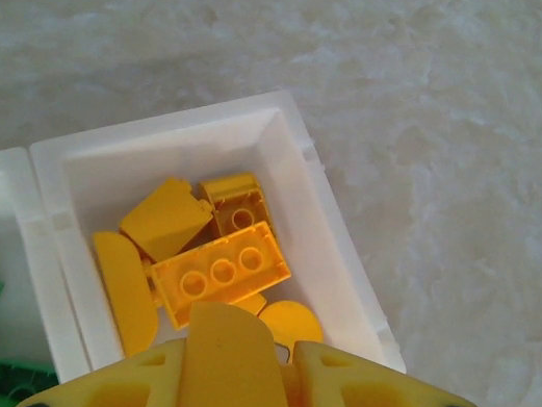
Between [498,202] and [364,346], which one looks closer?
[364,346]

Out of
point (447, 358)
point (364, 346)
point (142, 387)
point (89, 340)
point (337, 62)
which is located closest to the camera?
point (142, 387)

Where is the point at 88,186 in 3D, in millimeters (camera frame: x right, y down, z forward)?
(-83, -8, 182)

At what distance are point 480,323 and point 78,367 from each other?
262 mm

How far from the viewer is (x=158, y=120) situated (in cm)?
17.7

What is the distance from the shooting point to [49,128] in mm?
238

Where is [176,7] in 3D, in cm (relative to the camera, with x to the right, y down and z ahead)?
(-6.7, -13.9, 28.8)

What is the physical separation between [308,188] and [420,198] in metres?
0.145

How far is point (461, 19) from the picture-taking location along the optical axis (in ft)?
1.225

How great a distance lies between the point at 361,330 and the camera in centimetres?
18.4

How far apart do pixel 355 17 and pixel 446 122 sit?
11.1 cm

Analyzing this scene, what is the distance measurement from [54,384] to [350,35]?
308mm

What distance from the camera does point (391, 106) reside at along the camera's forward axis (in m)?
0.321

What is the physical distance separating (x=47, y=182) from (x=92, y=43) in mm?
147

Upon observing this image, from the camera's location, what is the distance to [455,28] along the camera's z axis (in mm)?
367

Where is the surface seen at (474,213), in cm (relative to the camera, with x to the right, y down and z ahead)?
(15.2, 0.8, 31.6)

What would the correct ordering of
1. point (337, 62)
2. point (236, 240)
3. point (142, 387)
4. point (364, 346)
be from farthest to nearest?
1. point (337, 62)
2. point (236, 240)
3. point (364, 346)
4. point (142, 387)

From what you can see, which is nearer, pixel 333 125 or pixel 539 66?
pixel 333 125

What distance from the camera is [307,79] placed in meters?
0.305

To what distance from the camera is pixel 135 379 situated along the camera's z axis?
0.070m

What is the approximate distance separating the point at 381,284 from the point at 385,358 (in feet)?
0.332

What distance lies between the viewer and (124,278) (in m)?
0.193

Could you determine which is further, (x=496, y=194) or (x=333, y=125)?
(x=496, y=194)
